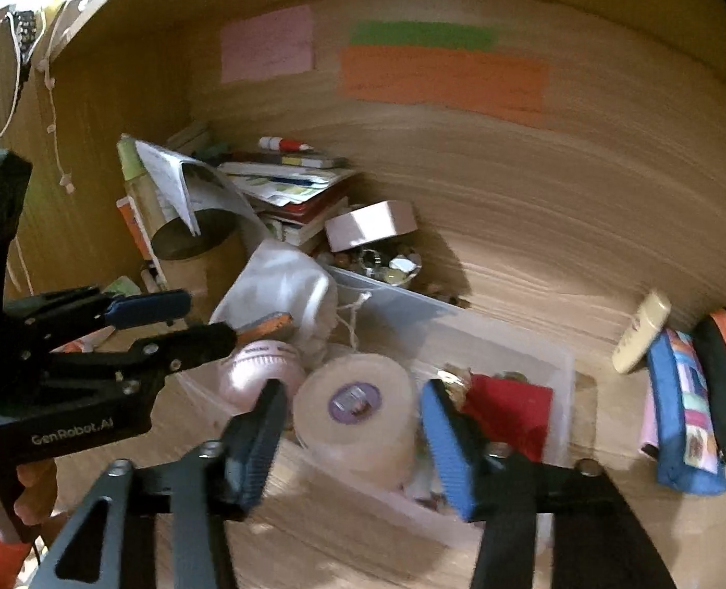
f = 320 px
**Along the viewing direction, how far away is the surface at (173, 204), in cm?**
24.7

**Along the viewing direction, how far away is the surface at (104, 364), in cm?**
8.9

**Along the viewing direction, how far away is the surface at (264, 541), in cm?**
16.6

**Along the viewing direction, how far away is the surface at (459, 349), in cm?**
29.7

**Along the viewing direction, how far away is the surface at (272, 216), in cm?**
29.1

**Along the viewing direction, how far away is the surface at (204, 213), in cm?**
30.3

